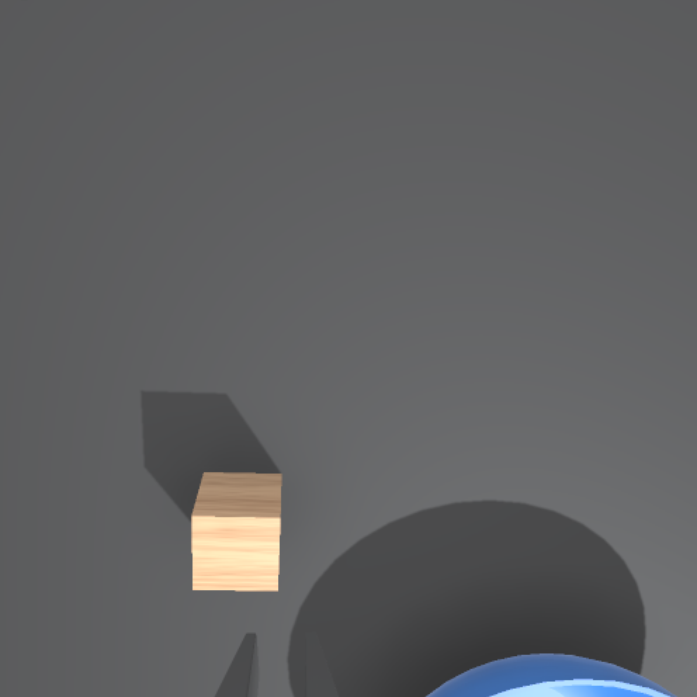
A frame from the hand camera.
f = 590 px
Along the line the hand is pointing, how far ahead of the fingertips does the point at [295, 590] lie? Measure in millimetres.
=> Roughly 129 mm
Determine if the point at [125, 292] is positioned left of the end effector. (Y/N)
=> Y
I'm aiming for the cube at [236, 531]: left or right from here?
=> Left
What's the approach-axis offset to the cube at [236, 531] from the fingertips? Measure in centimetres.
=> Roughly 9.4 cm
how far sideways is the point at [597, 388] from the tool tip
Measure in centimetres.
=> Right: 13.3 cm
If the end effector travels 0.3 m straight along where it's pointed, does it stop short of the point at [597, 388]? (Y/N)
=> N
